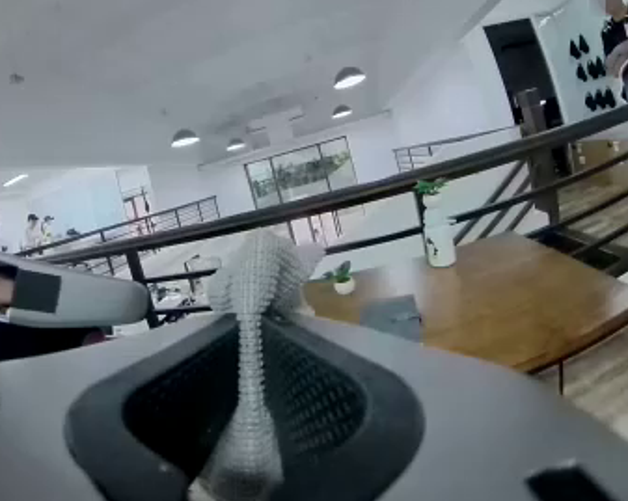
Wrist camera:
[INFO] lens-to-point at x=464, y=105 distance: 352 cm
[INFO] the grey knitted cloth near x=252, y=317 range from camera: 11 cm
[INFO] est. distance the grey knitted cloth near x=252, y=317 to the point at x=386, y=317: 66 cm
[INFO] camera range to the point at x=12, y=88: 165 cm
[INFO] the point at x=386, y=317 distance from viewpoint: 72 cm
[INFO] the point at x=213, y=332 compared to the point at x=500, y=53, nearer: the point at x=213, y=332
[INFO] the point at x=45, y=90 depth estimate: 202 cm
